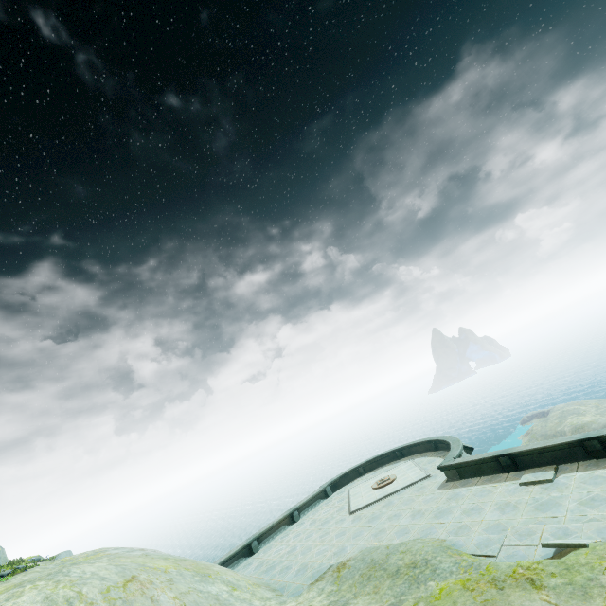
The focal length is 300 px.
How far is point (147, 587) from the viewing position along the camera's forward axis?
1087 cm

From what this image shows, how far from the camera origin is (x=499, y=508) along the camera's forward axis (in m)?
12.3

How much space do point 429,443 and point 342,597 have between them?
16643 mm

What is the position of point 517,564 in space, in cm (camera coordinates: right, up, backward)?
(589, -720, -833)

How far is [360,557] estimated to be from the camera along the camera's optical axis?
501 inches

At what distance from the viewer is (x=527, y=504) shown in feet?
38.7

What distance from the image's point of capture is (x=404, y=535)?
13711mm

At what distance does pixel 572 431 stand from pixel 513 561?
46.3m

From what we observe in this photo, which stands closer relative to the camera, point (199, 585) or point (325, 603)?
point (325, 603)

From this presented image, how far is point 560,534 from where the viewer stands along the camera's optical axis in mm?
9328

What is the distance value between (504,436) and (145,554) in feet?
286

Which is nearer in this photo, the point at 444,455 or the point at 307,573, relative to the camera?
the point at 307,573

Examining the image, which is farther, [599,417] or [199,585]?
[599,417]

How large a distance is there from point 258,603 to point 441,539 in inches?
310

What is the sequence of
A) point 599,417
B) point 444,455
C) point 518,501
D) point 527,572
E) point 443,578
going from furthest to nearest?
point 599,417 → point 444,455 → point 518,501 → point 443,578 → point 527,572

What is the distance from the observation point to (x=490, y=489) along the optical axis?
46.7 feet

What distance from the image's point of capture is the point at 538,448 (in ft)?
46.0

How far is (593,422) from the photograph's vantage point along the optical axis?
40.6 meters

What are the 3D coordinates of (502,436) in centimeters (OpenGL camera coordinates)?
(5040, -3388, -7662)

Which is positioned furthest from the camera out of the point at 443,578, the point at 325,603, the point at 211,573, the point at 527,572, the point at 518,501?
the point at 211,573

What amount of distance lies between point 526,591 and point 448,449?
55.1 ft

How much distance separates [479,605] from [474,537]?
402 cm

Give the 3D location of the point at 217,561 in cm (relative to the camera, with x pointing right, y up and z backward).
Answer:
(-537, -1624, -1900)
